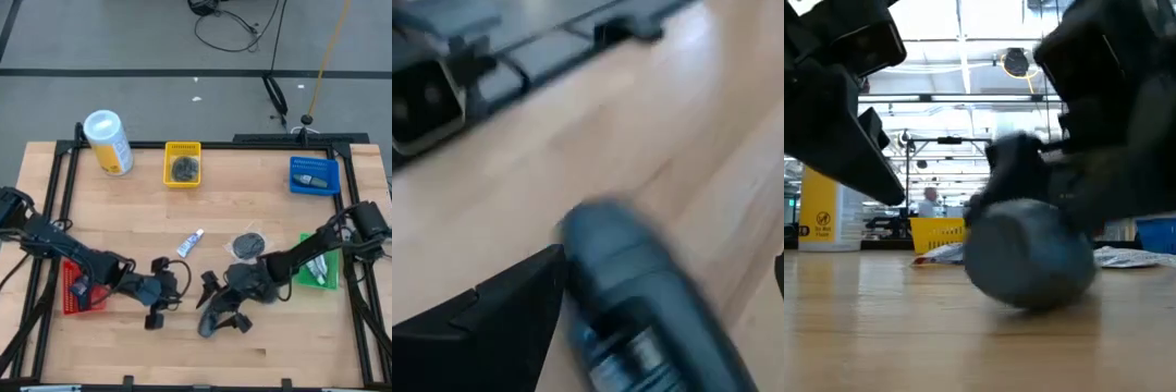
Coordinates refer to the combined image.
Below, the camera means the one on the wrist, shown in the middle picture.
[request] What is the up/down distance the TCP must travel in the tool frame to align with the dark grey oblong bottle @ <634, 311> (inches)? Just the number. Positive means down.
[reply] 0.2
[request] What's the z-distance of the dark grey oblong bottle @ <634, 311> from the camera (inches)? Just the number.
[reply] 3.7
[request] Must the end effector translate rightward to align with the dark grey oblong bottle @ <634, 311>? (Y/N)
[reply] N
